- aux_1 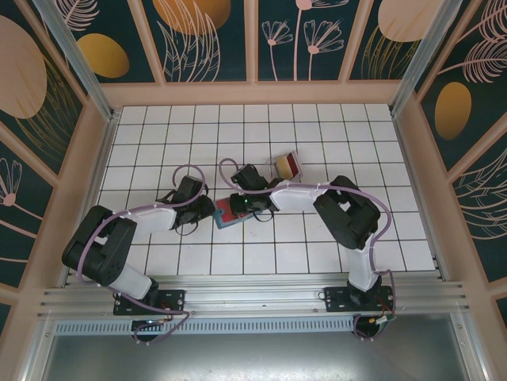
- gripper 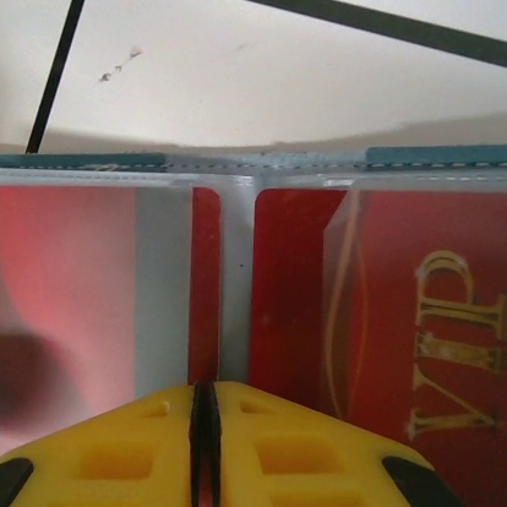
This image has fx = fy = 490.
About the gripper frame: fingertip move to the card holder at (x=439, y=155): 3.5 centimeters right, 5.0 centimeters up, 0.3 centimeters forward.
